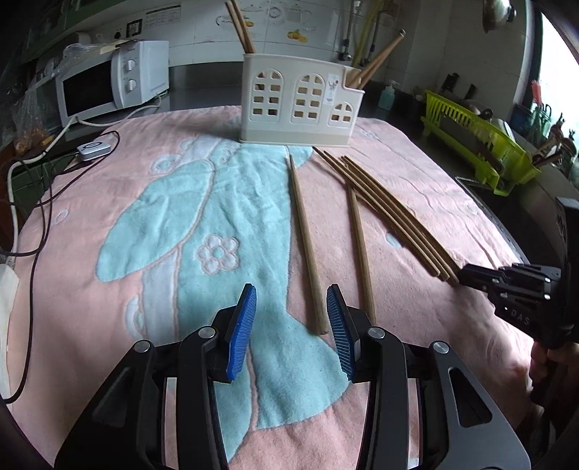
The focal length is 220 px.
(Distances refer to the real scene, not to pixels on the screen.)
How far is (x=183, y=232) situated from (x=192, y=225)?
0.038 feet

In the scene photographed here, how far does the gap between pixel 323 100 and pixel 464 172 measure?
0.505m

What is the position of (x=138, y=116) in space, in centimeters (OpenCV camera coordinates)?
(-42.1, -32.2, 44.4)

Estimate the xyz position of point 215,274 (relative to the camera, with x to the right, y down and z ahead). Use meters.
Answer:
(-0.058, 0.032, 0.162)

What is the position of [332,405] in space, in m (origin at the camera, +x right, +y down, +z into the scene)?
(0.025, 0.106, 0.106)

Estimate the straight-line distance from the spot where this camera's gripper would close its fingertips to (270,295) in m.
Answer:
0.032

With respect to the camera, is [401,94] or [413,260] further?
[401,94]

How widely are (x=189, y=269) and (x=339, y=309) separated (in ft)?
0.403

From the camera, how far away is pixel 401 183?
0.990 feet

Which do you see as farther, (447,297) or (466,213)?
(466,213)

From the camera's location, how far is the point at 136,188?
8.54 inches

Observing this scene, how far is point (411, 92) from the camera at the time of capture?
2.791 feet

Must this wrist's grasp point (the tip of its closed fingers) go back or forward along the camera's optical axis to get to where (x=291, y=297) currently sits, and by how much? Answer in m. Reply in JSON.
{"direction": "forward", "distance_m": 0.028}

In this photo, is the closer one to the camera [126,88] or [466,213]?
[466,213]

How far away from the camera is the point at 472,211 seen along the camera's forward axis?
0.295 meters

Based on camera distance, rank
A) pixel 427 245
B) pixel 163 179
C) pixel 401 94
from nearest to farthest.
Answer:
1. pixel 427 245
2. pixel 163 179
3. pixel 401 94

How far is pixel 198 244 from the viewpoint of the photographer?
7.05 inches

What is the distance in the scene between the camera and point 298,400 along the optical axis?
0.107m

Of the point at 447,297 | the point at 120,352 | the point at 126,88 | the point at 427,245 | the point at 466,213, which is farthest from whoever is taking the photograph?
the point at 126,88

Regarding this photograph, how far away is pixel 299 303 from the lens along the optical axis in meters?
0.155

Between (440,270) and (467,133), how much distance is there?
1.937 ft

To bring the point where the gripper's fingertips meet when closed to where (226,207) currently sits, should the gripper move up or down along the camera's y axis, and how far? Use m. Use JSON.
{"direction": "up", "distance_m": 0.061}

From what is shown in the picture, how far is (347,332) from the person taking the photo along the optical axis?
0.251ft

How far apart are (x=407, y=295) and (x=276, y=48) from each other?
1.102m

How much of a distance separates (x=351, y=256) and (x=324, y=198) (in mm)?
82

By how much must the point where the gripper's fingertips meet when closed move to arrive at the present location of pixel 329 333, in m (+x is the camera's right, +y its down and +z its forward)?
(0.026, 0.034, 0.011)

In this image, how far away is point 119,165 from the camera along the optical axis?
0.827 ft
